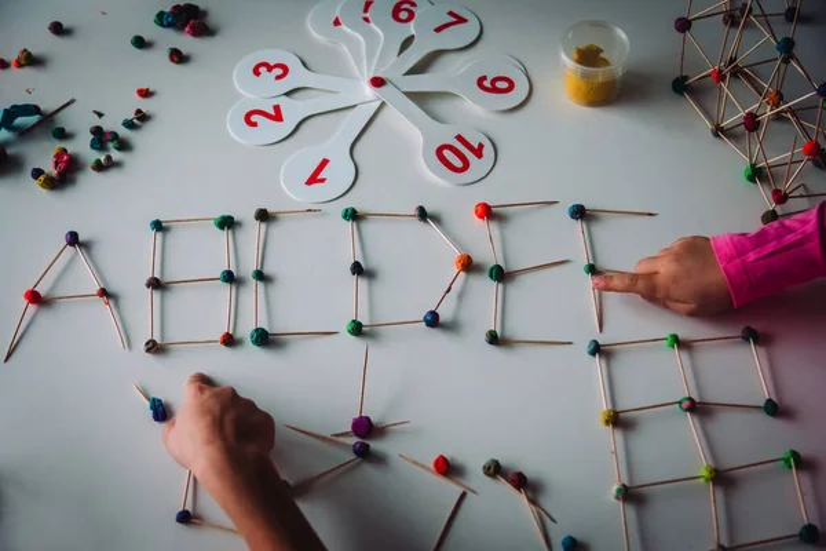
In the real world, how long is the wooden toothpick at pixel [438, 474]?
Answer: 0.061 m.
how wide the plastic container at pixel [594, 61] is?
Answer: 0.054 m.
distance camera the wooden toothpick at pixel [438, 474]
Answer: 0.778 m.
